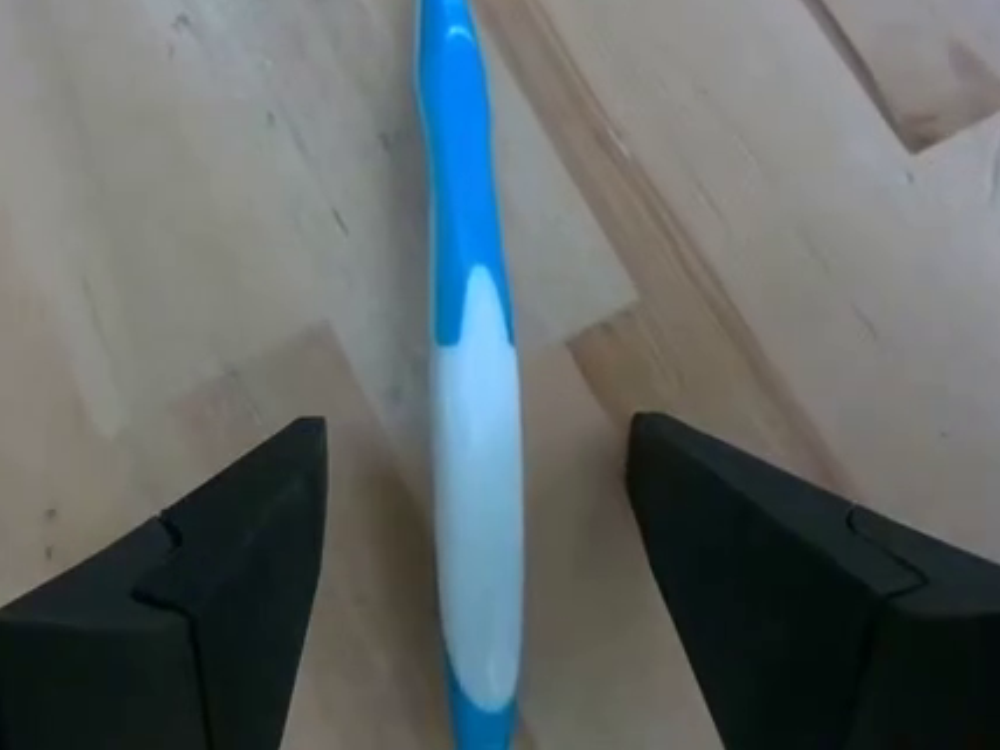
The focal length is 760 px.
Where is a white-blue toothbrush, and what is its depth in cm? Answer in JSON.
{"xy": [475, 370], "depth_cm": 10.1}
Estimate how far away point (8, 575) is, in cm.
12.2
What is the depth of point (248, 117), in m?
0.13
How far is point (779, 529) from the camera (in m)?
0.07
